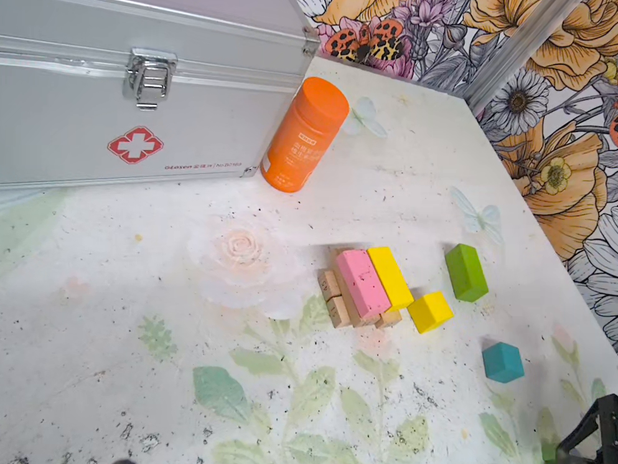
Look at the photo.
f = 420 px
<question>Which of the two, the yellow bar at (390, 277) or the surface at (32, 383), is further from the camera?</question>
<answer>The yellow bar at (390, 277)</answer>
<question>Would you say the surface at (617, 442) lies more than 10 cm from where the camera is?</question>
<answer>Yes</answer>
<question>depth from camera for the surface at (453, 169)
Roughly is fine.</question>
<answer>Approximately 67 cm</answer>
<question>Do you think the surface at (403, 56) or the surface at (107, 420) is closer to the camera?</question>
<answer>The surface at (107, 420)</answer>
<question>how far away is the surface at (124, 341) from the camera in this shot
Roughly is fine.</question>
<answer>Approximately 31 cm</answer>
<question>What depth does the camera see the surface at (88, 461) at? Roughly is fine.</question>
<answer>Approximately 27 cm</answer>
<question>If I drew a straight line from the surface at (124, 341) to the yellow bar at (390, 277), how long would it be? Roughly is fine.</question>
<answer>Approximately 23 cm</answer>
